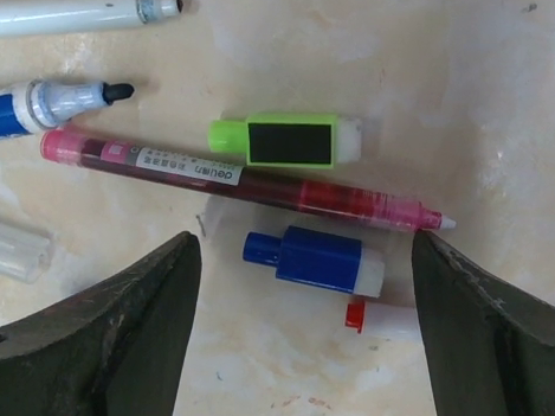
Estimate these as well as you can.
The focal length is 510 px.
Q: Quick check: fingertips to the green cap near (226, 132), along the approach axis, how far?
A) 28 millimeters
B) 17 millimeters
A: B)
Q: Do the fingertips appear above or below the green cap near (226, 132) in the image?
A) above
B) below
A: B)
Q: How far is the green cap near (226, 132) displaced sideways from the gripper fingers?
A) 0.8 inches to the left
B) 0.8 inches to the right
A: A)
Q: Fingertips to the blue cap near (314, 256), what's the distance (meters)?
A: 0.007 meters
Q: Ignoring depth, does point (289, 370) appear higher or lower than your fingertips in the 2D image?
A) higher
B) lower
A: B)
